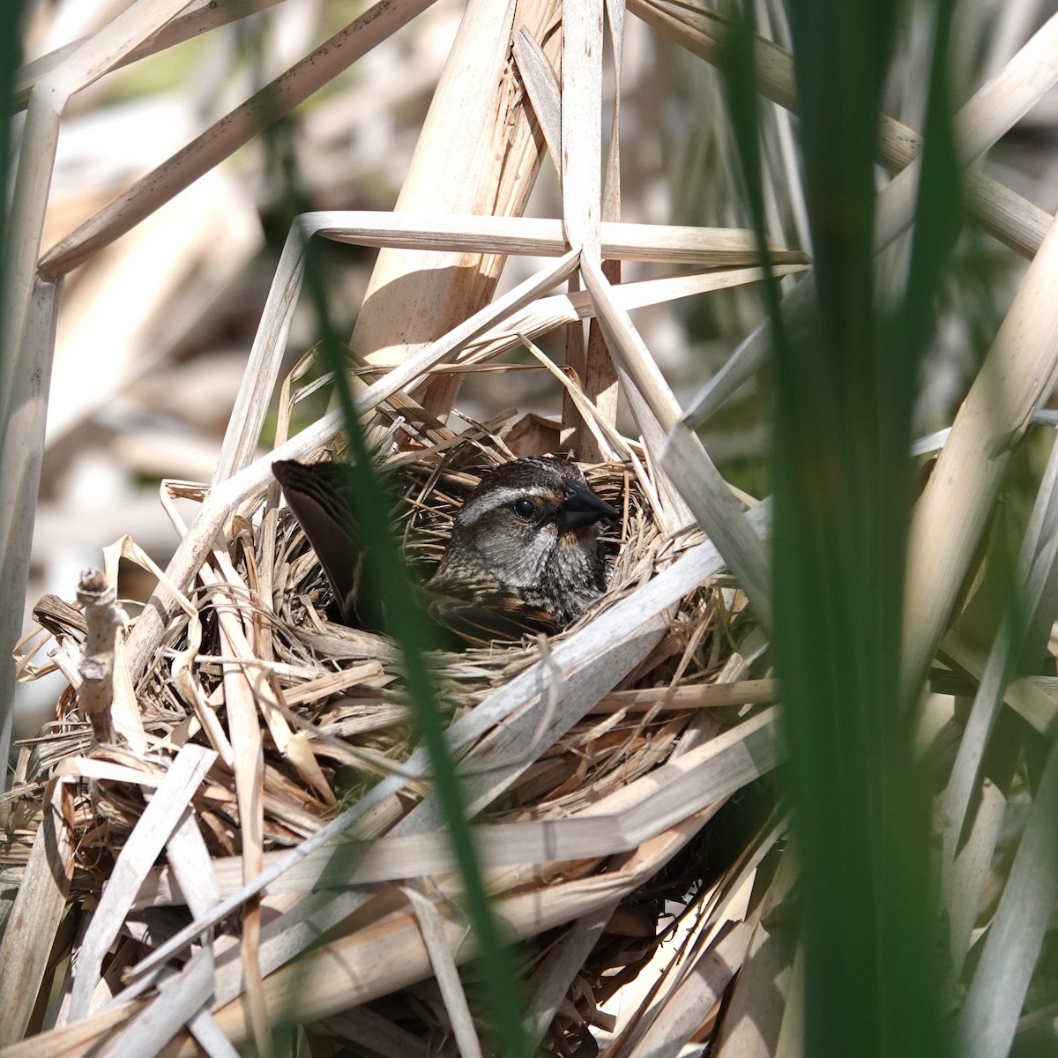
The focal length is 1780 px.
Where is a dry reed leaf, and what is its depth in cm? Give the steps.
Pixel: (137, 868)
Edges: (69, 1016), (196, 747)
Size in the image = sqrt((196 - 69)^2 + (1016 - 747)^2) = 297 px
Actual size ≈ 7.9 cm
Distance from the camera = focal length * actual size / size in the image = 1780 * 7.9 / 297 = 47.3 cm
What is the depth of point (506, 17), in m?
0.619
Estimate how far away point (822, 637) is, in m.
0.342
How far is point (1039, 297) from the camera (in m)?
0.481
